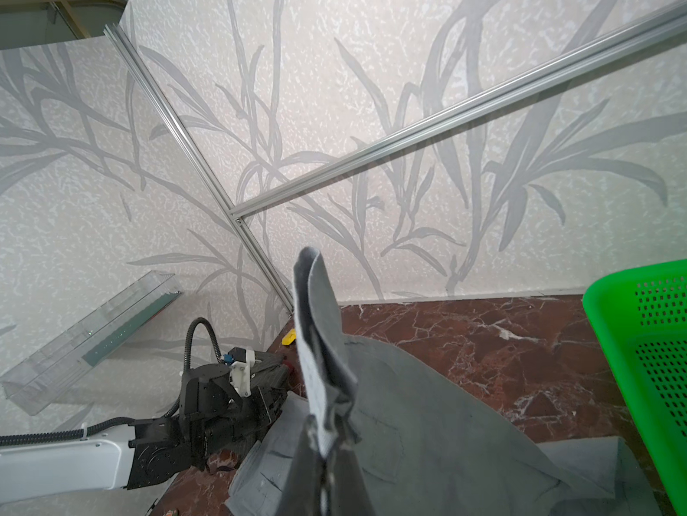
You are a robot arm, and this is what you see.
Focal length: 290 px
Seen from the camera, point x=262, y=451 lies at a depth of 608 mm.
Point x=176, y=169 sits 852 mm from the camera.
Point x=263, y=165 sits 816 mm from the camera.
Of point x=648, y=259 and point x=309, y=150, the one with the larger depth is point x=309, y=150.
From the lens, point x=175, y=381 is about 784 mm away.
Going straight from point x=385, y=131 to point x=262, y=451 covers 683 mm.
Point x=385, y=131 lies at roughly 625 mm from the camera.
